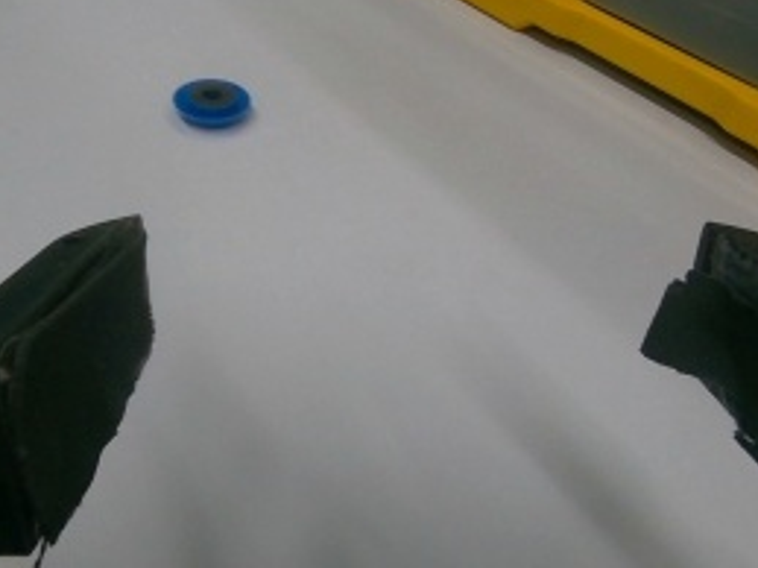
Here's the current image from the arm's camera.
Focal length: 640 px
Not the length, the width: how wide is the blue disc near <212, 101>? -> 27 millimeters.
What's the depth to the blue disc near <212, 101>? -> 243 millimeters.
